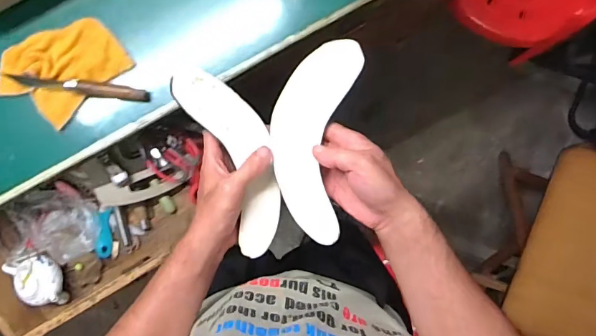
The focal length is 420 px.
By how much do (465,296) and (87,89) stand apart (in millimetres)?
571

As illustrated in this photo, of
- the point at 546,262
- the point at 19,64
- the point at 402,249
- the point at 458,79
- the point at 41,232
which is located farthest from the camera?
the point at 458,79

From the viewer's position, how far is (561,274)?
3.411 feet

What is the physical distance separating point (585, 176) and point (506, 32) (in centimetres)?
49.9

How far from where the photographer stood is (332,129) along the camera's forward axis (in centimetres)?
46.1

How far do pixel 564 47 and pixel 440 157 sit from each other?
20.02 inches

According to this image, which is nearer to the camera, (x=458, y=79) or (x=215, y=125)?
(x=215, y=125)

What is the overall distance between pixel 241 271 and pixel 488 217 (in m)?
1.325

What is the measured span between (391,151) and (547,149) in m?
0.540

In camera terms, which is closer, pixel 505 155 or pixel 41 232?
pixel 41 232

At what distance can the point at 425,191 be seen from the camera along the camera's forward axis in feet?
5.194

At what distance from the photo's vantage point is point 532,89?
149.7 centimetres

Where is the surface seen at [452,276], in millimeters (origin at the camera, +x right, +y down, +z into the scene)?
(157, 111, 429)

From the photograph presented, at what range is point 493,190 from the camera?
5.316 ft

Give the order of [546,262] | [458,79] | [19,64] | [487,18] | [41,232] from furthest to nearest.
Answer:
[458,79], [487,18], [546,262], [41,232], [19,64]

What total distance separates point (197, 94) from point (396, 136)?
122.7 centimetres

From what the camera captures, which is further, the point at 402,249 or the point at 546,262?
the point at 546,262

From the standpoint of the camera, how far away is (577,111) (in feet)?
5.429

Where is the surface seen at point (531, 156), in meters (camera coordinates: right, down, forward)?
(0.842, -0.038, 1.558)

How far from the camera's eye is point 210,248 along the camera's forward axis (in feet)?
1.454

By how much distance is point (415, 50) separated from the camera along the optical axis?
1485 millimetres

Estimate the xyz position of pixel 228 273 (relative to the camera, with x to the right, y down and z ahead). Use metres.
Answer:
(-0.109, 0.166, 0.648)

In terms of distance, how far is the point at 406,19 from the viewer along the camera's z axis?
1446 millimetres
